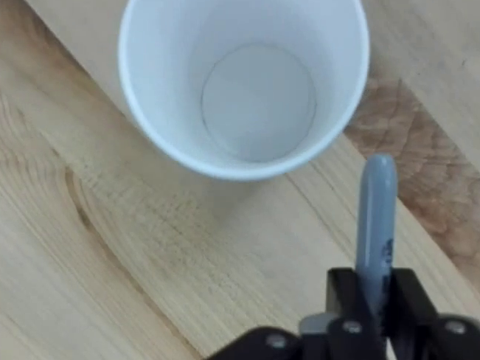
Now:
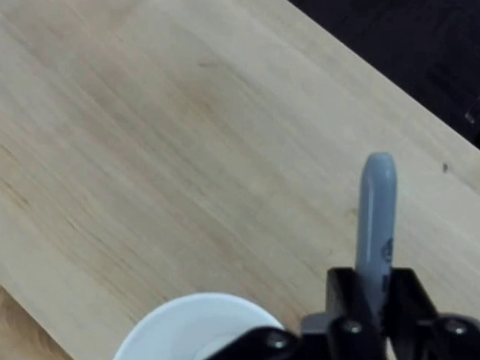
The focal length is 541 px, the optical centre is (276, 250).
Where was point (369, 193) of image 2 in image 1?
moved
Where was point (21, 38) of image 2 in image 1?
out of view
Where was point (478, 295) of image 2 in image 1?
out of view
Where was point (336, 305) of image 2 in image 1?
on the gripper
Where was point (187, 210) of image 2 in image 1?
out of view
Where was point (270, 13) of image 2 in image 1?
out of view
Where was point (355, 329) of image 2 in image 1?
on the gripper
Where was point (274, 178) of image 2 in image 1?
out of view
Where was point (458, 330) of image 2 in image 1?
on the gripper
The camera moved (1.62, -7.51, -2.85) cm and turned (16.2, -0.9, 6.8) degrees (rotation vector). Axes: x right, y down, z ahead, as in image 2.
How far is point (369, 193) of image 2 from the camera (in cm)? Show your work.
In image 1: it moved, so can't triangulate
Depth by eye ≈ 15.7 cm
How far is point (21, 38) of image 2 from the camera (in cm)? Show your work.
In image 1: out of view, so can't triangulate
Depth by eye ≈ 39.5 cm
